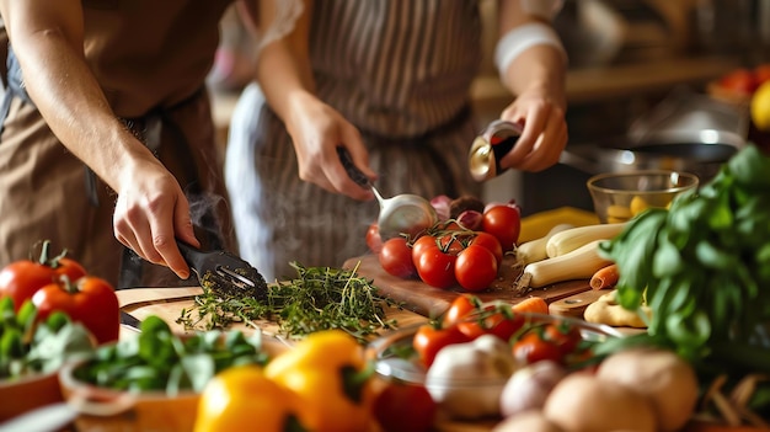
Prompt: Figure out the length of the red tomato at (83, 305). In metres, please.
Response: 0.08 m

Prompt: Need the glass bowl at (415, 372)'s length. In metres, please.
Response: 0.22 m

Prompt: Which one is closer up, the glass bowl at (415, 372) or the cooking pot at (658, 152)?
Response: The glass bowl

